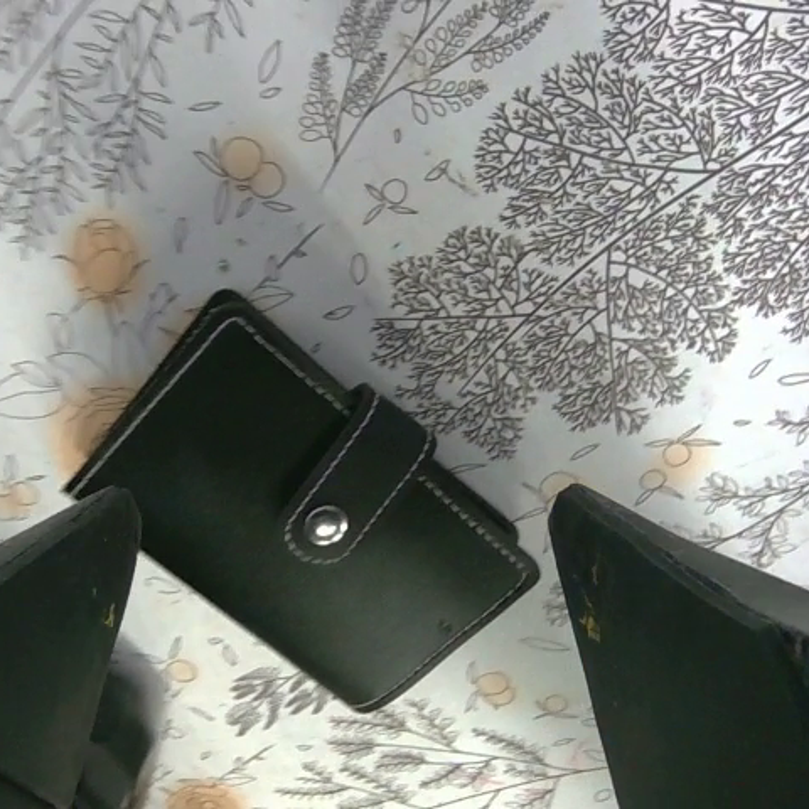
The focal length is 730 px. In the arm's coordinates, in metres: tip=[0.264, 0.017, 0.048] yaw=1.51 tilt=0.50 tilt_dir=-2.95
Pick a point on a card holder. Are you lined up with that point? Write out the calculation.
Card holder: at (312, 523)
Where the gripper would land: (358, 450)
Gap right in the image: about -0.011 m
Gap up in the image: about -0.019 m
Image right, in the arm's axes = (cos(yaw), sin(yaw)) = (cos(1.51), sin(1.51)) = (0.061, 0.998)
Image up, in the arm's axes = (-sin(yaw), cos(yaw)) = (-0.998, 0.061)
Move = gap right * image right + gap up * image up = -0.011 * (0.061, 0.998) + (-0.019) * (-0.998, 0.061) = (0.018, -0.012) m
New position = tip + move = (0.264, 0.017) + (0.018, -0.012) = (0.282, 0.005) m
Distance to move = sqrt(0.018^2 + (-0.012)^2) = 0.022 m
Lined up (within 0.02 m)? 0.022 >= 0.02, so no
